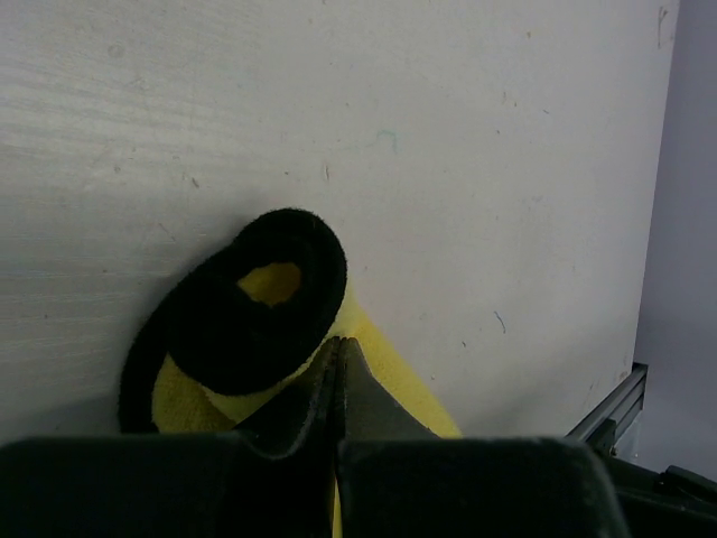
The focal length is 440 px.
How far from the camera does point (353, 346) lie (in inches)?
5.25

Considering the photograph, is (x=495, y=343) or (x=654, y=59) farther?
(x=654, y=59)

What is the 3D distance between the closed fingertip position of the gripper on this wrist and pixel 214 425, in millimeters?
47

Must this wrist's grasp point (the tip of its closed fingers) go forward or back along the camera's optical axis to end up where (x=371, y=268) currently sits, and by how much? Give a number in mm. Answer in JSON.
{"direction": "forward", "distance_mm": 33}

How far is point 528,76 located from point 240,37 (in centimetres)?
20.2

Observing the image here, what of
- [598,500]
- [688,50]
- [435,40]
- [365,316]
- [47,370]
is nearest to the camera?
[598,500]

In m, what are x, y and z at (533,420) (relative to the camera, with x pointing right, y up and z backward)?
(0.134, -0.119, -0.347)

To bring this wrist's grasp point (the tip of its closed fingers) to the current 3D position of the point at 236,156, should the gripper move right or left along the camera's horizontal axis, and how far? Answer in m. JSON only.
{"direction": "left", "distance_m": 0.030}

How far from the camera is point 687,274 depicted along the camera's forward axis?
2.000ft

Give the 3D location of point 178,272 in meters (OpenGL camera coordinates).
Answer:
(-0.052, 0.000, -0.122)

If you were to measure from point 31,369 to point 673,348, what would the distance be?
2.471 feet

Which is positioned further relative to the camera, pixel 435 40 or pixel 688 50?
pixel 688 50

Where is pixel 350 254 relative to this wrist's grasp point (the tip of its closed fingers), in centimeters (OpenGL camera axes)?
(0.2, 3.1, -2.3)

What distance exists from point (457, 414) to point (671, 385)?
56.3 centimetres

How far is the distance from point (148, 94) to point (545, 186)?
267 mm

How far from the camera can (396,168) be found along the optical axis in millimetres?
185

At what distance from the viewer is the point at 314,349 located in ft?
0.372

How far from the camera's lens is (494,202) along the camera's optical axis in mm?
253

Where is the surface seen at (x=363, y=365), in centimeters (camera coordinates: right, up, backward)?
(-0.1, -2.5, -11.6)

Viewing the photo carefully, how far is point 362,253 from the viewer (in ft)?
0.578

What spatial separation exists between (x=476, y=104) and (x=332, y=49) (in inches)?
4.02

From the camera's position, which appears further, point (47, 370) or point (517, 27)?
point (517, 27)

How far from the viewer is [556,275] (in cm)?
34.2

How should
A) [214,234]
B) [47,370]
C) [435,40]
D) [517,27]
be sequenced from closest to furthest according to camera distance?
[47,370], [214,234], [435,40], [517,27]

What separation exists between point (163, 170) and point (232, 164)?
0.82 inches

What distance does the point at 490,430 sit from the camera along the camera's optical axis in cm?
28.7

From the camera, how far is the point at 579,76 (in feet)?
1.081
